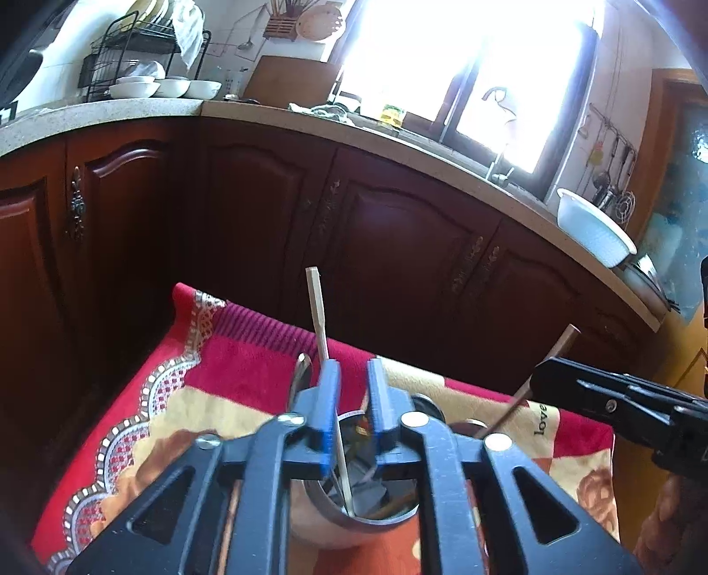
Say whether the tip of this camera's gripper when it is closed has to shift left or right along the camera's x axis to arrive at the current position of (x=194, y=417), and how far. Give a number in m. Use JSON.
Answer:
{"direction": "left", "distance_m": 0.167}

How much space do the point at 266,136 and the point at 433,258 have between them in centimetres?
50.3

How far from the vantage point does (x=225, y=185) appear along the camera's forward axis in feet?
2.013

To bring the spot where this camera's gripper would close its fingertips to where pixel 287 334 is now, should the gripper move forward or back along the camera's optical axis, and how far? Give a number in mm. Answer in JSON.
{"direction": "forward", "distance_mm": 182}

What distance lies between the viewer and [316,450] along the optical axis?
74mm

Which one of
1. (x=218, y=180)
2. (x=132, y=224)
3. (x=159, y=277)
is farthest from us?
(x=159, y=277)

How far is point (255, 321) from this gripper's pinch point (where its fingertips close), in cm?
21.6

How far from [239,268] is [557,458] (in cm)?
87.2

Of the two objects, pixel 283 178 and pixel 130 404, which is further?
pixel 283 178

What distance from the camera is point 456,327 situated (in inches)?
28.24

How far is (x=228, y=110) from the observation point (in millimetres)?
502

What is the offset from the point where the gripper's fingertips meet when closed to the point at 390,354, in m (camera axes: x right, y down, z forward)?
(0.110, 0.138, 0.668)

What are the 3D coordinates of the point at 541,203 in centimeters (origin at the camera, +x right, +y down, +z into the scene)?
(85.1, -42.6, 97.3)

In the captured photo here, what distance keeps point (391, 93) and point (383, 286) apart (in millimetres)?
895

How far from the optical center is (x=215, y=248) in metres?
0.711

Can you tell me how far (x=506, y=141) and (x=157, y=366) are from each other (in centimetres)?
112.2

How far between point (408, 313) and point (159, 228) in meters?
0.736

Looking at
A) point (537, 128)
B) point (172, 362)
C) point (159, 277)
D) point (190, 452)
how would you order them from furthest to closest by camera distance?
1. point (537, 128)
2. point (159, 277)
3. point (172, 362)
4. point (190, 452)

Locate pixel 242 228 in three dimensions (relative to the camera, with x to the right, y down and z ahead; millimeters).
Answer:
(-299, -183, 670)

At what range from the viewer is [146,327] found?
66.4 centimetres

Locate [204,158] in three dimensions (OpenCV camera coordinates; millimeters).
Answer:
(-399, -371, 577)

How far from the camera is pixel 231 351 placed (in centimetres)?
28.5

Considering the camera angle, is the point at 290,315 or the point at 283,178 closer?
the point at 283,178

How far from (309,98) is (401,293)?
873mm

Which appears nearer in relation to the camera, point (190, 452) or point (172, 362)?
point (190, 452)

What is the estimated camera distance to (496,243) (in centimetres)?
58.1

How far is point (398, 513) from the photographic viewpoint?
12.6 cm
